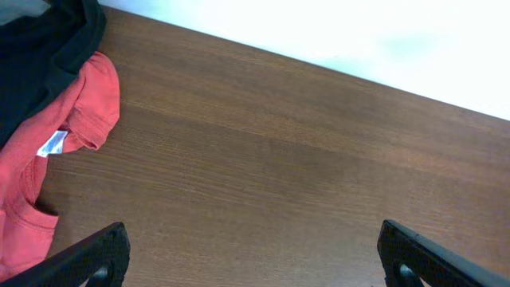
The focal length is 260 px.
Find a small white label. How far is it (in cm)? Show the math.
Pixel: (52, 147)
Endpoints: (44, 156), (67, 133)
Size in pixels = √((67 − 44)² + (156 − 133)²) = 33 px
Physical size ≈ 3.8 cm
Depth = focal length × physical size / size in pixels = 260 × 3.8 / 33 = 29.9 cm
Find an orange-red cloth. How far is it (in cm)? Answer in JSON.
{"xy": [82, 112], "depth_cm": 31.2}
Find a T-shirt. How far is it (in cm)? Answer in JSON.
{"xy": [50, 41], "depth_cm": 31.3}
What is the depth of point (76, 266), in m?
0.068
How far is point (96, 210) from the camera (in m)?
0.316
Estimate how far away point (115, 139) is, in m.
0.343
